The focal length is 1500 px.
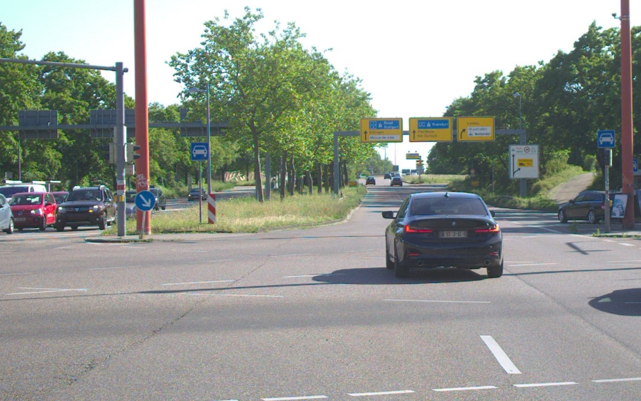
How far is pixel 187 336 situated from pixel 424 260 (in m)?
9.20

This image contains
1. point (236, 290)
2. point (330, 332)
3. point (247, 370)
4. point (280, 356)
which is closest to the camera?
point (247, 370)

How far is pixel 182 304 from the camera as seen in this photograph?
64.4ft

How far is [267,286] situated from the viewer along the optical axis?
2317 centimetres

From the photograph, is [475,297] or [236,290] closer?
[475,297]

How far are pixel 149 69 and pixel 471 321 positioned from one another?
105 feet

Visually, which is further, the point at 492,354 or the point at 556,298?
the point at 556,298

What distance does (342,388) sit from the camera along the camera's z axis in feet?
38.7

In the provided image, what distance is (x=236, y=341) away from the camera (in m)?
15.0

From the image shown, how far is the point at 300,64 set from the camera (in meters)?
79.9

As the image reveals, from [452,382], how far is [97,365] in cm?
322

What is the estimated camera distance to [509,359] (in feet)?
44.6

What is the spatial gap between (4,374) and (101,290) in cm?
978

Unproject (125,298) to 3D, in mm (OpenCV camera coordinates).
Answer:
(-2624, 1318, 20291)

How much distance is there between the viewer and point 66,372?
499 inches

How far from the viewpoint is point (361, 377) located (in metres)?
12.3

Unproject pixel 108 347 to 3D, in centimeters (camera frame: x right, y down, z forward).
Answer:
(-204, 140, 1451)

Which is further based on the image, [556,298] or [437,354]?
[556,298]

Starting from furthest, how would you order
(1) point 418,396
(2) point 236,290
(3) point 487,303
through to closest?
(2) point 236,290, (3) point 487,303, (1) point 418,396

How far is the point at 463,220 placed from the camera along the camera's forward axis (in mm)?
23957

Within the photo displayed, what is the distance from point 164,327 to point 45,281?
852 cm

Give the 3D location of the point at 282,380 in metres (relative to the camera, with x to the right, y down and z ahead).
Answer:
(-0.31, 1.44, 12.12)

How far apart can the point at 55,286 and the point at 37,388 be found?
11.3m
